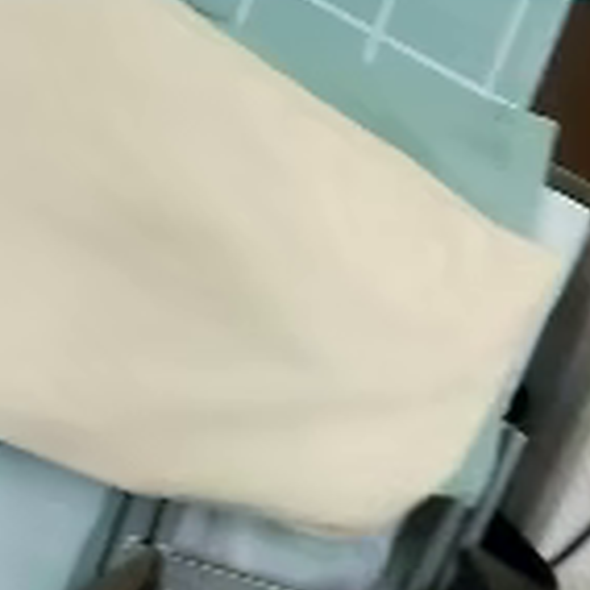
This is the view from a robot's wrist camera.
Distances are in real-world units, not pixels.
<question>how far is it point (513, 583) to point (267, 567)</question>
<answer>11.9 inches</answer>
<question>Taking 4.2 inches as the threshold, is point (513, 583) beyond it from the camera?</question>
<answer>yes</answer>
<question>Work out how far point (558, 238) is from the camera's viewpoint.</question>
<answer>18.1 inches</answer>
